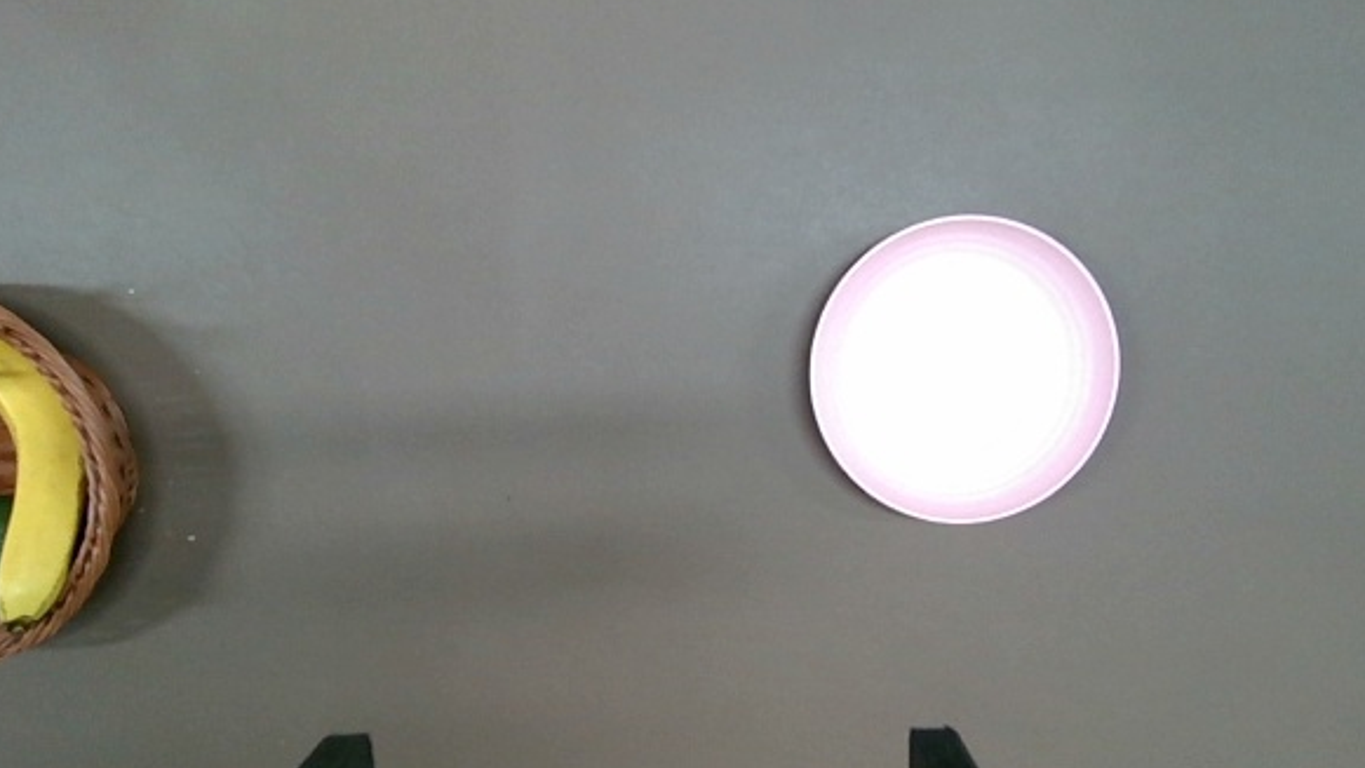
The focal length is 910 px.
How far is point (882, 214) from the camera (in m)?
0.59
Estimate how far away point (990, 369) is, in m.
0.59
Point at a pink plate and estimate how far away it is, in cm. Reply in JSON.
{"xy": [962, 369], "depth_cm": 59.2}
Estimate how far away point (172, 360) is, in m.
0.61
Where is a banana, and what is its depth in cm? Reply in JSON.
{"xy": [38, 487], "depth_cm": 54.4}
